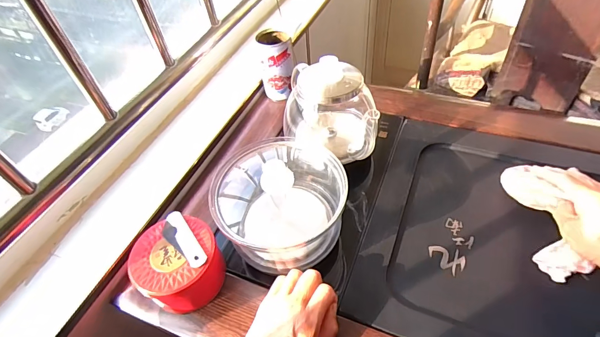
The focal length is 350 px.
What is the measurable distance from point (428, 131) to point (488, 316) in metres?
0.304

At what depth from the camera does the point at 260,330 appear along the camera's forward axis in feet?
1.270

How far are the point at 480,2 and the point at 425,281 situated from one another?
0.986m

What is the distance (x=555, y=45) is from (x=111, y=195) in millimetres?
842

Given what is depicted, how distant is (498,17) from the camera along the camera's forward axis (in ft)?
4.378

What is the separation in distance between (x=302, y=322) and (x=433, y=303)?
165mm

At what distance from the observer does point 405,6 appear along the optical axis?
1489mm

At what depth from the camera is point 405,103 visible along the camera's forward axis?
65.0cm

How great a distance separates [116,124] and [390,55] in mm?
1419

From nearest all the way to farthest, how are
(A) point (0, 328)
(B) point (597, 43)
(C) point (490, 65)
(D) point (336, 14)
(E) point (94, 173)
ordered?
1. (A) point (0, 328)
2. (E) point (94, 173)
3. (B) point (597, 43)
4. (C) point (490, 65)
5. (D) point (336, 14)

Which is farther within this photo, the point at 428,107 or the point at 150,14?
the point at 428,107

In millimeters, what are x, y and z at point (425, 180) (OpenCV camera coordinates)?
(195, 19, 550)

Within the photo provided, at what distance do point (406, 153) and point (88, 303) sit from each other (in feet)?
1.640

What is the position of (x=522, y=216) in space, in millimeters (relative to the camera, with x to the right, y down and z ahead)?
(305, 65, 487)

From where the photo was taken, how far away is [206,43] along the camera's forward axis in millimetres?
593

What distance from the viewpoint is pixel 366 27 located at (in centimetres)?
139.6

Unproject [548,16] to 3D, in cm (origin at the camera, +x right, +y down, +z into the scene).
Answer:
(45.8, -28.0, 65.4)

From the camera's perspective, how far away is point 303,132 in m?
0.585

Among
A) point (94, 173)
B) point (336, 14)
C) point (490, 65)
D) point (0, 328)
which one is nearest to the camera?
point (0, 328)

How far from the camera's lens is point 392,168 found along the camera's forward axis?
56.2 cm

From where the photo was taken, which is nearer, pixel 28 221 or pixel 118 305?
pixel 28 221

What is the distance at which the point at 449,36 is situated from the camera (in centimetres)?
100.7

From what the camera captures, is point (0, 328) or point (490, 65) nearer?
point (0, 328)
